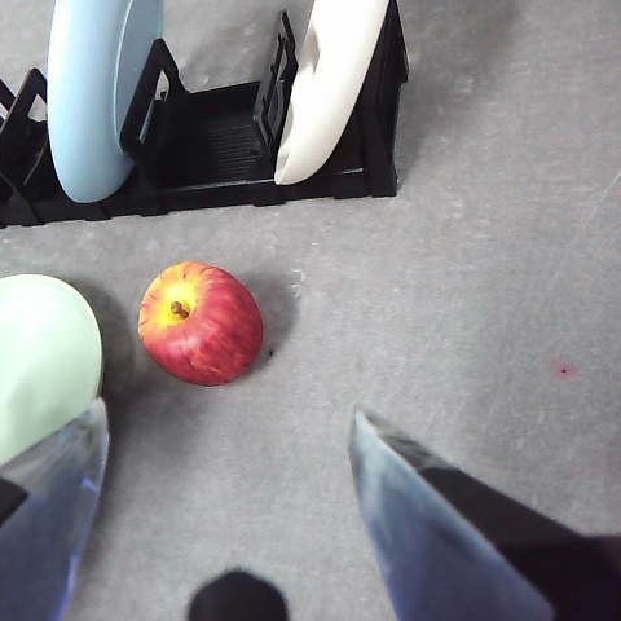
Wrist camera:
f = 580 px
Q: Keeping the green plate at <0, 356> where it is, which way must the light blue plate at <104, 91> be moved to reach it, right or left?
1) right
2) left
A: 2
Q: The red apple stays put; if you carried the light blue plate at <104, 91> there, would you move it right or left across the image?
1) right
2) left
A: 1
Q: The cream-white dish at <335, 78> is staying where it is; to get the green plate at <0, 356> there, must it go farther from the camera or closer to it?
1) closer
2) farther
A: 1
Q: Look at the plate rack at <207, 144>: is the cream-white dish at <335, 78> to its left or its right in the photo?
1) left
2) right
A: 2
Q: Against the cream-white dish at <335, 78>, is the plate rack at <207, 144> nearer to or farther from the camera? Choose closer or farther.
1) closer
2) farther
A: 2
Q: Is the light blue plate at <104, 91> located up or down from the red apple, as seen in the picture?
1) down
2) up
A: 2
